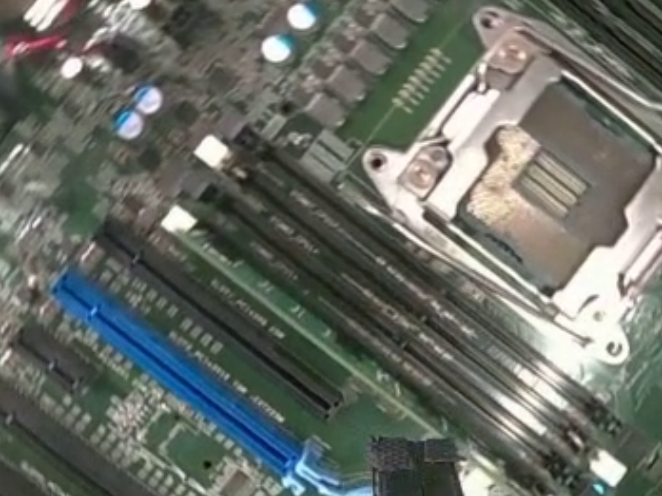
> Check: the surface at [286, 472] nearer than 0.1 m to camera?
no
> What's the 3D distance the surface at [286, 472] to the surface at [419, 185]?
about 0.09 m
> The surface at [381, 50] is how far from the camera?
about 0.23 m
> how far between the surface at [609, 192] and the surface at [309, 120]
about 0.10 m
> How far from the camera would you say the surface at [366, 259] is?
about 0.23 m
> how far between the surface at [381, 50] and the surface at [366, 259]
about 0.06 m
